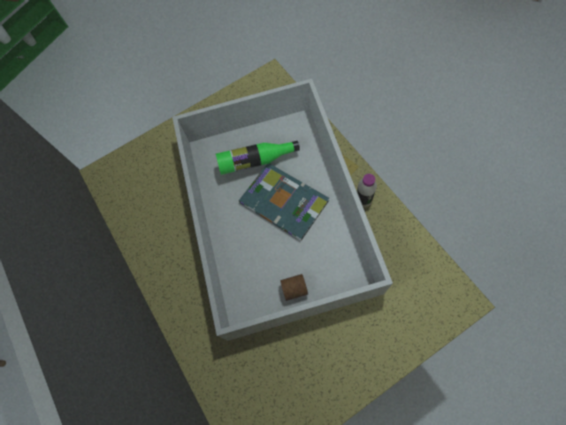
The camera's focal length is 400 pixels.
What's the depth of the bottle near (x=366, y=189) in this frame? 99.8 cm.
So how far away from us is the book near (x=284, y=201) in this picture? 108.6 cm.
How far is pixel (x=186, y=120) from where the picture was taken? 111.2 cm.
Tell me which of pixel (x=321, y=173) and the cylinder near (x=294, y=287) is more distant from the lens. Pixel (x=321, y=173).
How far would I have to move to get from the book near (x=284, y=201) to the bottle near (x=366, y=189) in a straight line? 22.4 cm.
